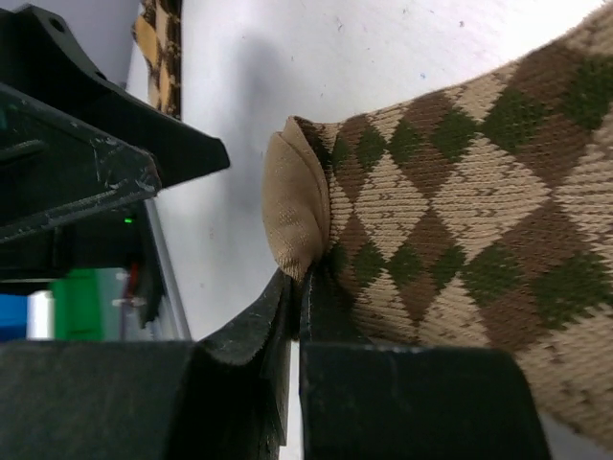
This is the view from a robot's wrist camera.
Query: The spot at (211, 103) is it farther from camera than the spot at (273, 110)? Format: JSON
Result: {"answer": true}
Query: The spot at (571, 221) is it farther from camera than the spot at (13, 200)? Format: JSON
Result: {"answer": false}
Query: The spot at (296, 119) is it farther from camera than the spot at (303, 20)? Format: JSON
Result: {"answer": false}
Query: How far is the spot at (158, 239) from where the picture was taken, in centimetres? Format: JSON
Result: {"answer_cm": 35.9}
Query: How far apart are the spot at (296, 119) and the spot at (571, 221) in real space, point to point, in centimetres? Format: JSON
Result: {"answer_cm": 9.7}
Query: Compute the norm of the vector from the spot at (13, 200) to the spot at (273, 110). In centimetres, please. Format: JSON
Result: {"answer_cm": 11.9}
Query: What distance is there between the spot at (158, 239) and the spot at (303, 20), in centimetres? Format: JSON
Result: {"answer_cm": 25.8}
